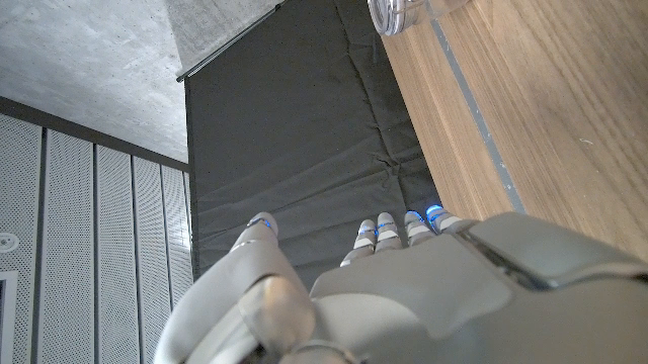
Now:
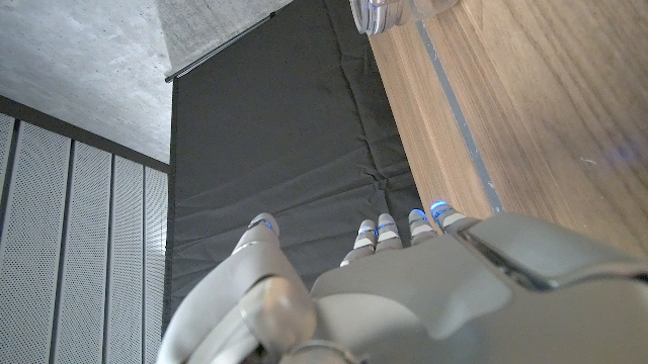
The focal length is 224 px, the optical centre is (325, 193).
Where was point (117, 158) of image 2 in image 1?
[136, 158]
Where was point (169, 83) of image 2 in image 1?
[180, 82]
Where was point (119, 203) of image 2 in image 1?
[141, 202]
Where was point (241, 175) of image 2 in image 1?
[257, 168]
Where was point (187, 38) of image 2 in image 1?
[196, 37]
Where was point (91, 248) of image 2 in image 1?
[120, 244]
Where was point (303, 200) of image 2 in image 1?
[319, 189]
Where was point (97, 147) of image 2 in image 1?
[117, 149]
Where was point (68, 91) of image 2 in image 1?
[87, 97]
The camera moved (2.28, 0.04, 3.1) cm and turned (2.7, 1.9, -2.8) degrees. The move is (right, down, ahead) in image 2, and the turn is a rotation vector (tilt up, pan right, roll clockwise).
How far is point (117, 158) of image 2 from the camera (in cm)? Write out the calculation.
In image 1: (136, 158)
Lens distortion: small
Without the rotation = (136, 158) rotated by (-2.7, -1.9, 2.8) degrees = (126, 158)
Parallax in x = 126 − 117 = 9 px, too small to triangulate
Estimated depth ≈ 144.7 cm
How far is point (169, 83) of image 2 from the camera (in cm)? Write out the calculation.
In image 1: (180, 82)
Lens distortion: small, but non-square pixels can throw off triangulation
Estimated depth ≈ 113.3 cm
